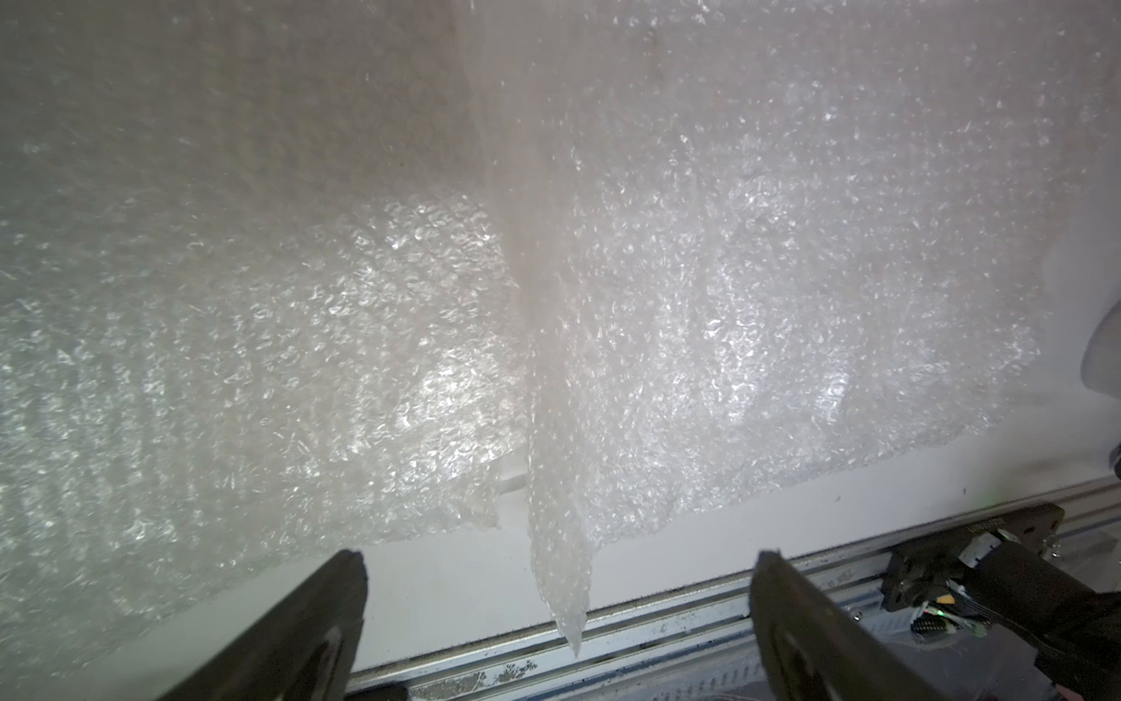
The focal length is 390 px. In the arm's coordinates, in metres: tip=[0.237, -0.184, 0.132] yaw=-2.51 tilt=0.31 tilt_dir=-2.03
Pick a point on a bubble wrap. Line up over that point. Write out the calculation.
Bubble wrap: pixel (784, 183)
Where the gripper would land: (495, 377)
Error right in the image ≈ 0.156 m
Error up in the image ≈ 0.088 m
Image right, in the arm's axes = (cos(yaw), sin(yaw)) = (cos(-2.51), sin(-2.51)) = (-0.807, -0.590)
Image up, in the arm's axes = (-sin(yaw), cos(yaw)) = (0.590, -0.807)
Move = error right * image right + error up * image up = 0.156 * (-0.807, -0.590) + 0.088 * (0.590, -0.807) = (-0.074, -0.163) m
New position = tip + move = (0.237, -0.184) + (-0.074, -0.163) = (0.163, -0.347) m
Length of the move = sqrt((-0.074)^2 + (-0.163)^2) = 0.179 m
Lined up to begin with (within 0.02 m)? 0.179 >= 0.02, so no
